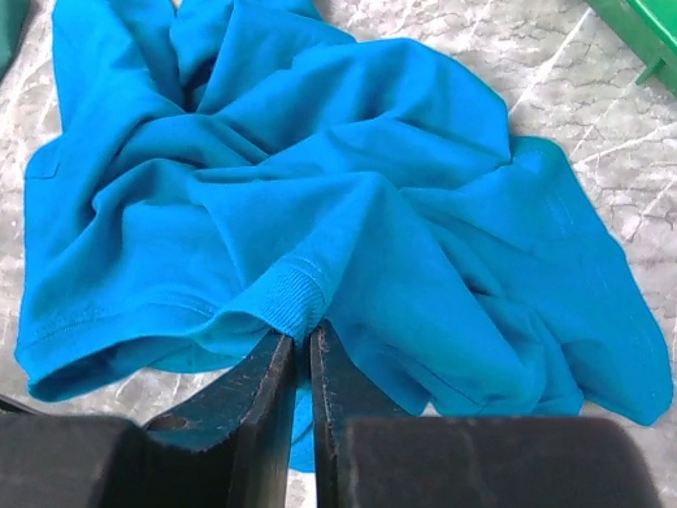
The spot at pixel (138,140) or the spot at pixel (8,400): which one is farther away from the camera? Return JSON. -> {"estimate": "spot at pixel (8,400)"}
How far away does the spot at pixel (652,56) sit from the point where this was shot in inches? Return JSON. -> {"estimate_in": 8.3}
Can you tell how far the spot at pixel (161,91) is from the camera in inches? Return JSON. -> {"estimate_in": 9.8}
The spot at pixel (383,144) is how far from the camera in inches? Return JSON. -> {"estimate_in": 8.6}
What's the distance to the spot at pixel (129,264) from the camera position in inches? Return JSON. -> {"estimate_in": 8.5}
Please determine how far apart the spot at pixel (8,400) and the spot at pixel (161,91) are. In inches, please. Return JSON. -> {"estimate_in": 9.6}
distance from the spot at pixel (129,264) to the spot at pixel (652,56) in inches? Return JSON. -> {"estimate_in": 9.2}
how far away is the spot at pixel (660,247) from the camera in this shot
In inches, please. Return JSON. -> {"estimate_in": 9.0}
